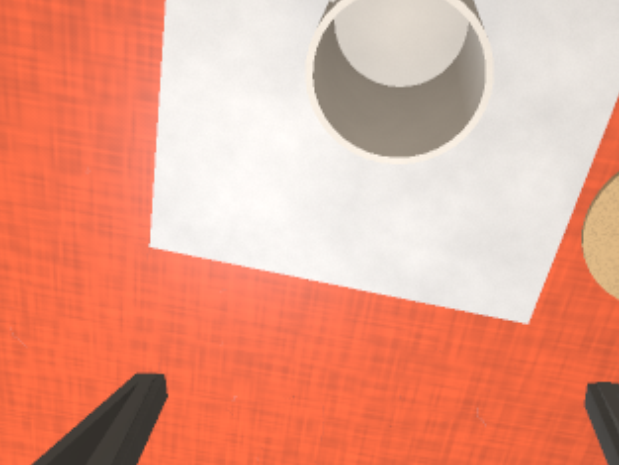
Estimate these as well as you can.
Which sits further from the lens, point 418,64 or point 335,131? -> Point 418,64.
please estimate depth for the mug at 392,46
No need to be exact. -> The camera is 367 millimeters from the mug at 392,46.
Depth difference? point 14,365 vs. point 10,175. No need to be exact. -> Something like 74 millimeters.
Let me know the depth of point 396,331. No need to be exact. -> Its depth is about 459 millimeters.
